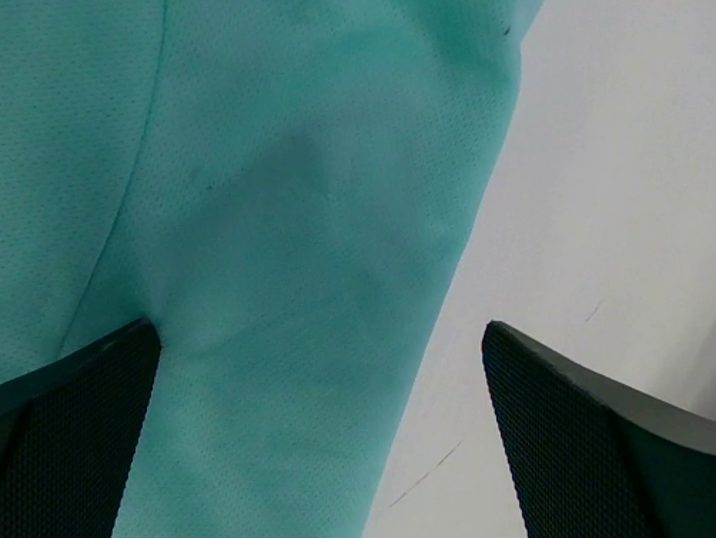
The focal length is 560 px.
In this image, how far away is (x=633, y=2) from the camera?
200 mm

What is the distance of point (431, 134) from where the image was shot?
15.6cm

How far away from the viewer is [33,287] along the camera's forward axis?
12.0cm

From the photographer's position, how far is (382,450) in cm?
19.0

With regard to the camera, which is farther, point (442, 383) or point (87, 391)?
point (442, 383)

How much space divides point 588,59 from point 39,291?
187 millimetres

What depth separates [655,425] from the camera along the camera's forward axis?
0.264 feet

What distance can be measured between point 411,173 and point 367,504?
0.115 m

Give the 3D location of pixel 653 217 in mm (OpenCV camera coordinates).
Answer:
(125, -22, 243)

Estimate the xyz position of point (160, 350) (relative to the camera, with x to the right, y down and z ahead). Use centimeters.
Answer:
(-5.2, 2.1, 14.5)

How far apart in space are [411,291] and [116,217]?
0.287 feet

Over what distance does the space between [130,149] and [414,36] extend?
0.255ft

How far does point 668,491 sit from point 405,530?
177 millimetres

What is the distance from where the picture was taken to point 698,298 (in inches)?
11.01

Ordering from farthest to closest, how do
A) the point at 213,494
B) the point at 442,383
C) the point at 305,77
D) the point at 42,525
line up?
the point at 442,383 → the point at 213,494 → the point at 305,77 → the point at 42,525

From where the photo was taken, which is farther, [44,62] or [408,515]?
[408,515]

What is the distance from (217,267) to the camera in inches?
5.46

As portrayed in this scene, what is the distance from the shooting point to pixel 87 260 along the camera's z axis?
0.409ft

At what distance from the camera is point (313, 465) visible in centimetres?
17.5

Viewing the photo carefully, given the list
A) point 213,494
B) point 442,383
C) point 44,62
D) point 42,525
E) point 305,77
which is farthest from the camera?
point 442,383

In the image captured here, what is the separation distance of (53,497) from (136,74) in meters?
0.085

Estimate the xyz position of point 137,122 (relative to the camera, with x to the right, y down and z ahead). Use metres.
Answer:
(-0.049, -0.033, 0.120)

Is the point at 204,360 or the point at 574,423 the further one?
the point at 204,360
